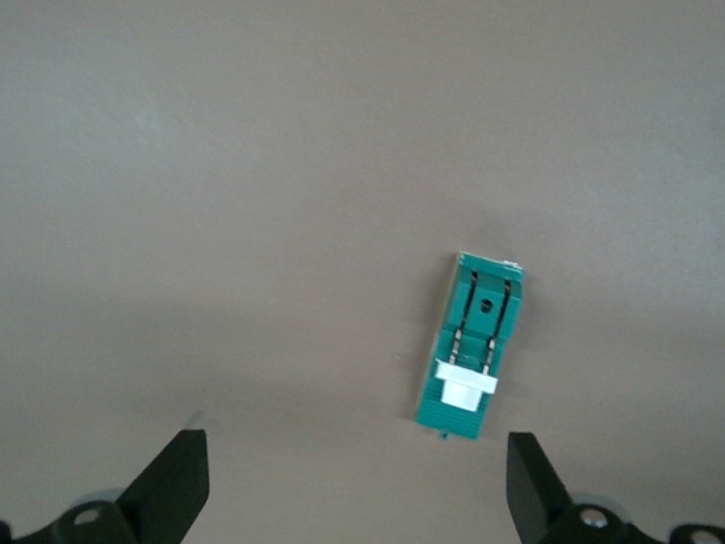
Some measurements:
- Please report the distance between the lens and point (364, 109). Roughly is fine. Write numbers in words.
- fourteen inches
- Distance from point (364, 109) to point (213, 171)? Roughly is fine. Write numbers in words.
- five inches
- what depth is point (137, 272) at
Roughly is fine. Write numbers in words.
- fifteen inches
